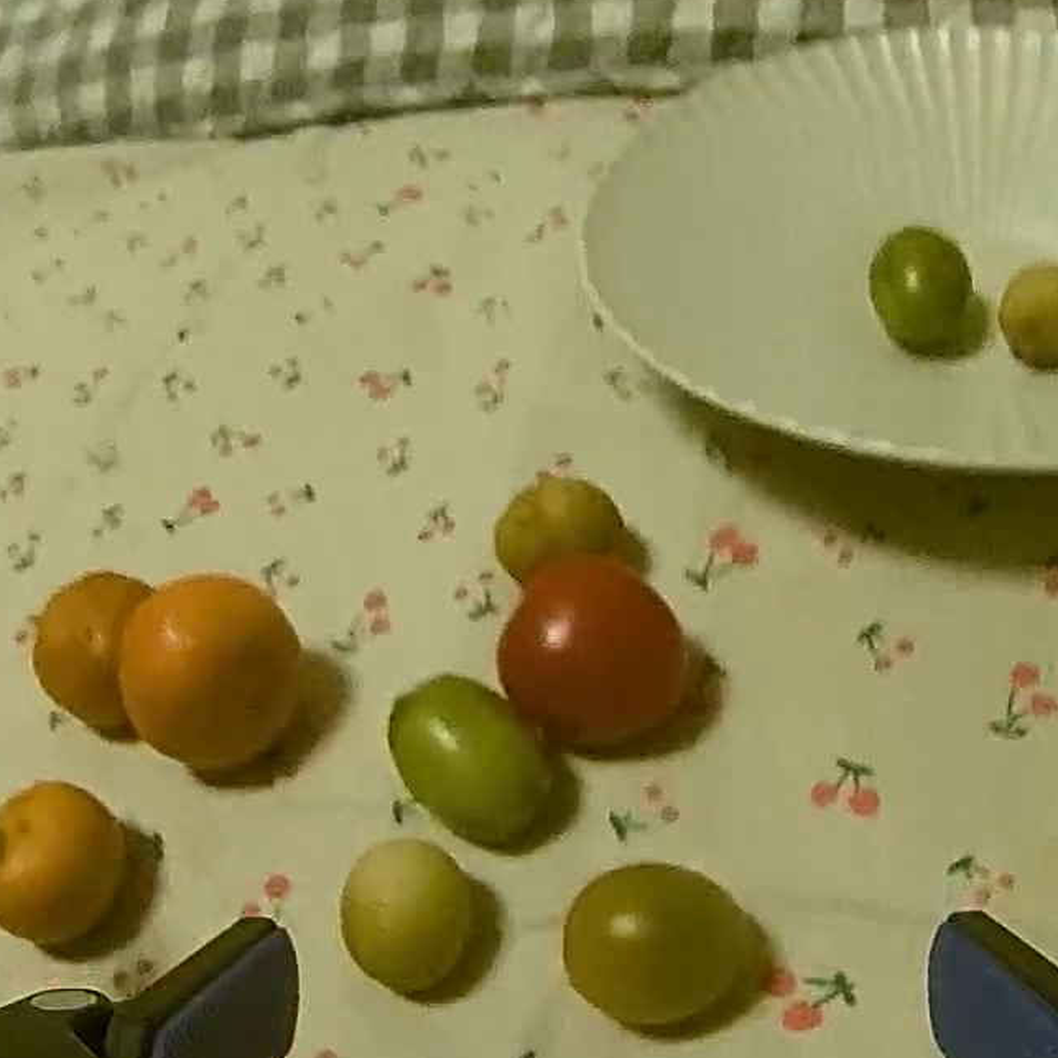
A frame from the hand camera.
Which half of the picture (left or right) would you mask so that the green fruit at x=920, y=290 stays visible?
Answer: left
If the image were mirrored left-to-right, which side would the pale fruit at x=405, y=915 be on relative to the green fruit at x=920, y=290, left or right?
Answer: right
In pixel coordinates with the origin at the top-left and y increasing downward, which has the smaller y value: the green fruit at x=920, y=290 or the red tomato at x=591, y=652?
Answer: the green fruit
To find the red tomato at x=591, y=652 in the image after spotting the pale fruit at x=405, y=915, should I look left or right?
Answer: right
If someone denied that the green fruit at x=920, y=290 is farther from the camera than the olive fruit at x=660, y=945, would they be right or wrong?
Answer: wrong
